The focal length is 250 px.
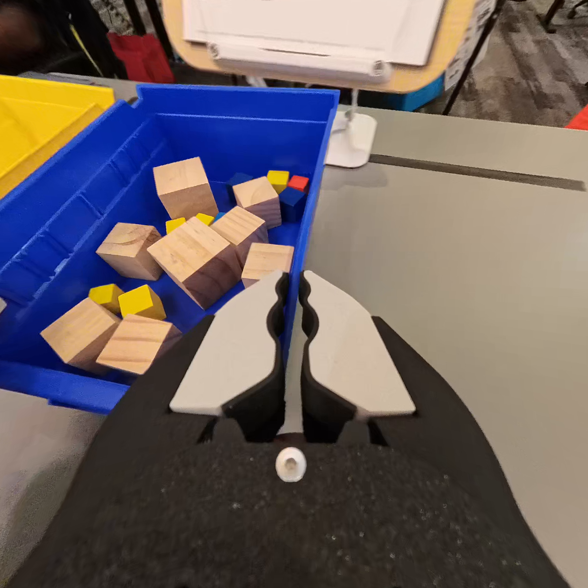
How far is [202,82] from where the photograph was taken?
7.088ft

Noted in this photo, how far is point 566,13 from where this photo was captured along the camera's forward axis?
283.9 centimetres

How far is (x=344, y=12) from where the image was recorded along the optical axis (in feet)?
0.855

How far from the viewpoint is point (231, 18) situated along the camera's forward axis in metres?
0.282

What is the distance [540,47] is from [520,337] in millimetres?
3843

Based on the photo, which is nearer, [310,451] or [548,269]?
[310,451]

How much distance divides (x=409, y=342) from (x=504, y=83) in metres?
2.954

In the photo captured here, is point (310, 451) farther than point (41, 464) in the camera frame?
No

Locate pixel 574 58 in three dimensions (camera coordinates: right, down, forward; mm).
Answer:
(2528, -2120, 2222)

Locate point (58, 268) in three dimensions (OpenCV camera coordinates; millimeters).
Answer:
(-189, -21, 198)

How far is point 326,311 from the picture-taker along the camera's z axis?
0.318 ft

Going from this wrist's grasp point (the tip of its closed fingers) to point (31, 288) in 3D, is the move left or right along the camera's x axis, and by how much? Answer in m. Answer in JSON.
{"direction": "left", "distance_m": 0.193}

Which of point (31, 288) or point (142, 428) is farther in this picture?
point (31, 288)

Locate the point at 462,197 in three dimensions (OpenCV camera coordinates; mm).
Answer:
(242, -139, 354)

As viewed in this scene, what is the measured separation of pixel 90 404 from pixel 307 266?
22.6cm

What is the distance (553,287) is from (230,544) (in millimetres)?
387

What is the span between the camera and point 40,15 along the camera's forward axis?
30.41 inches

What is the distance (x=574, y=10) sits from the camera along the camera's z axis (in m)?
2.697

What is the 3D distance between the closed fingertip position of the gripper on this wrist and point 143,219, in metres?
0.216

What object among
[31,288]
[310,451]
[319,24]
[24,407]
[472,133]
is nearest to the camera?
[310,451]

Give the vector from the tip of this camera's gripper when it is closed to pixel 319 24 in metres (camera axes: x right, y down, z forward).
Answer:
(0.029, -0.283, 0.125)

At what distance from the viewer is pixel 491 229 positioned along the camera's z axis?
322 mm

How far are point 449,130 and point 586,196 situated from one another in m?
0.226

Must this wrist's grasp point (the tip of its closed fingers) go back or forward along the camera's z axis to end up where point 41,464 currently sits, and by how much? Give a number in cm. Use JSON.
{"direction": "forward", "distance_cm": 5.6}

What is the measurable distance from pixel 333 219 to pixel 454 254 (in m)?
0.155

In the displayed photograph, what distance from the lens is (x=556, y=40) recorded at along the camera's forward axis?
2444 millimetres

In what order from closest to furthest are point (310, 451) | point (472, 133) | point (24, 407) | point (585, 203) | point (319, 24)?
point (310, 451) → point (24, 407) → point (319, 24) → point (585, 203) → point (472, 133)
